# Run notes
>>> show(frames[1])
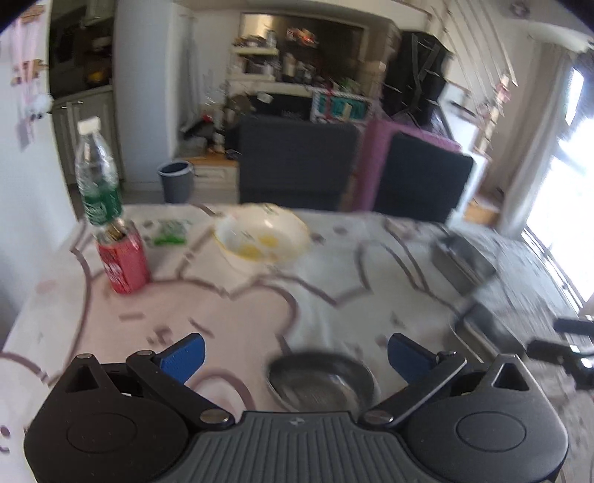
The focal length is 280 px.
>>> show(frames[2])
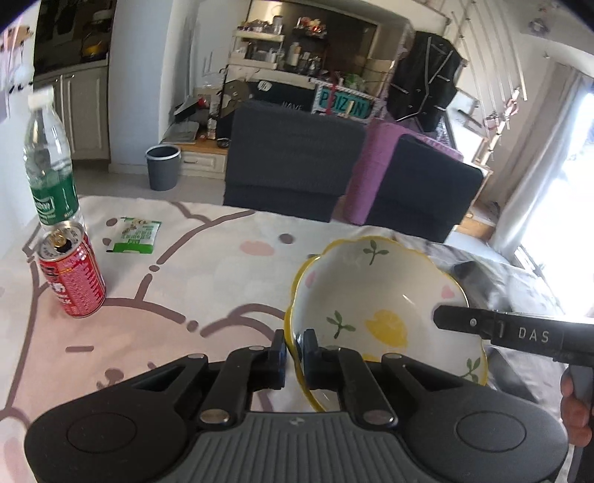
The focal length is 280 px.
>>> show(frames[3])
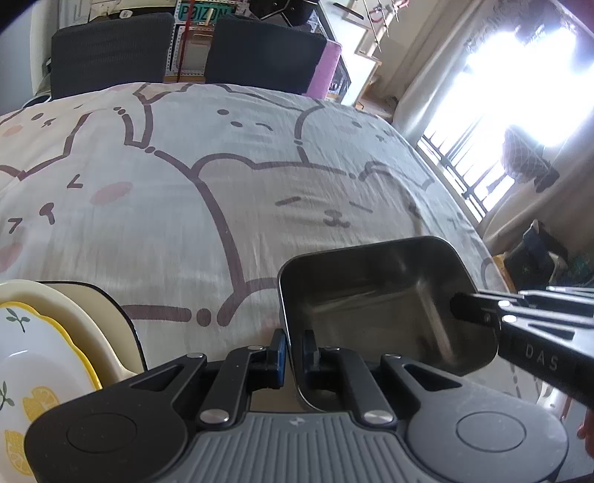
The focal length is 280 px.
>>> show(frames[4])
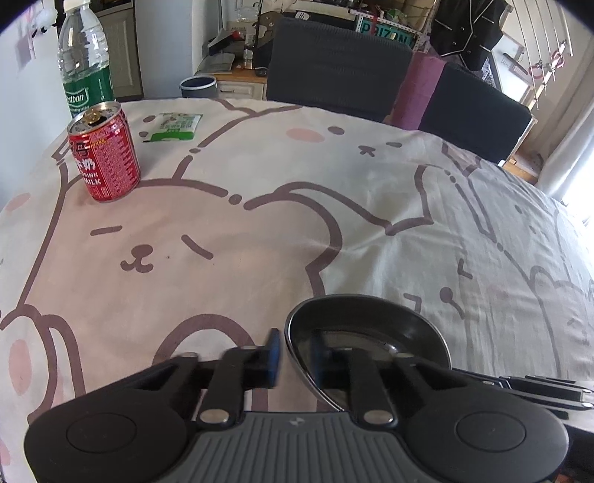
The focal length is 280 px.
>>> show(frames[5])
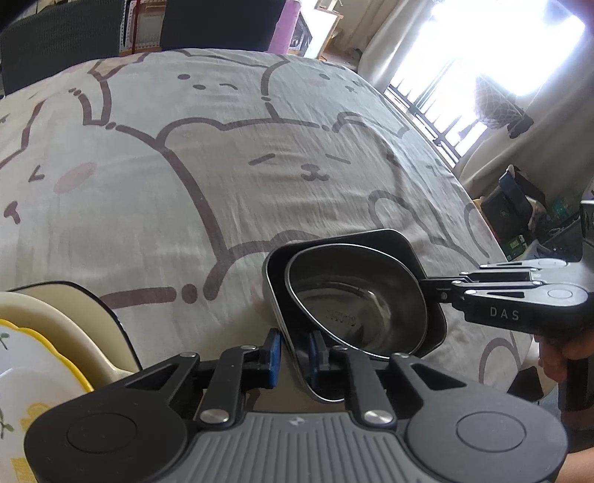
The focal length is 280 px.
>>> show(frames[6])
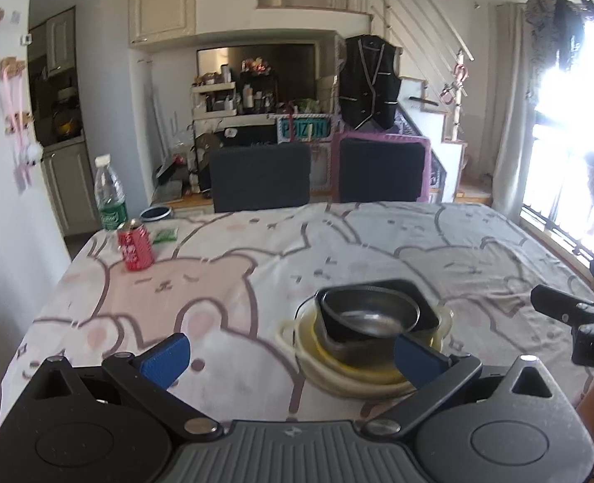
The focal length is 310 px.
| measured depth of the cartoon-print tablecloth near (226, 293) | 20.8 inches |
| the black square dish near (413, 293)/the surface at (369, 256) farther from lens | The surface at (369, 256) |
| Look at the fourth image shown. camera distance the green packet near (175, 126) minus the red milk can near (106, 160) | 4.4 inches |
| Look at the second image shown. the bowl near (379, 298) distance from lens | 8.0 inches |
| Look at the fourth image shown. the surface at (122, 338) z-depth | 7.1 inches |
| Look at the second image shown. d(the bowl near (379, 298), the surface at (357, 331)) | 1.3 inches |
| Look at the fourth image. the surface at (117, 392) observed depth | 2.4 inches |
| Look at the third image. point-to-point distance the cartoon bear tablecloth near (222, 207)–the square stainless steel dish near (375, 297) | 7.0 inches |
